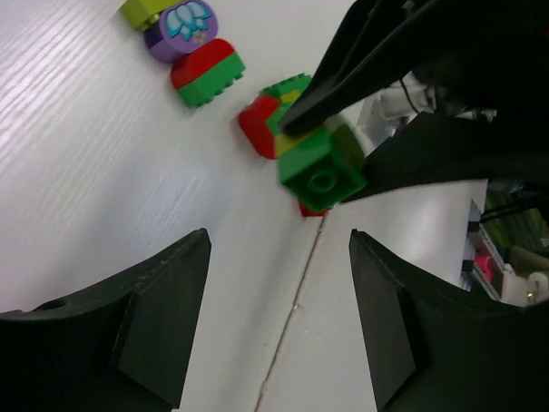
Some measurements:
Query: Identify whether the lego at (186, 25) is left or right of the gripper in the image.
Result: left
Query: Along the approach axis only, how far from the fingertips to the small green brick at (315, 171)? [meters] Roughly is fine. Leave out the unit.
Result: 0.03
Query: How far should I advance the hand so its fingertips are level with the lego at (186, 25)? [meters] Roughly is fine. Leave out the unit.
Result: 0.23
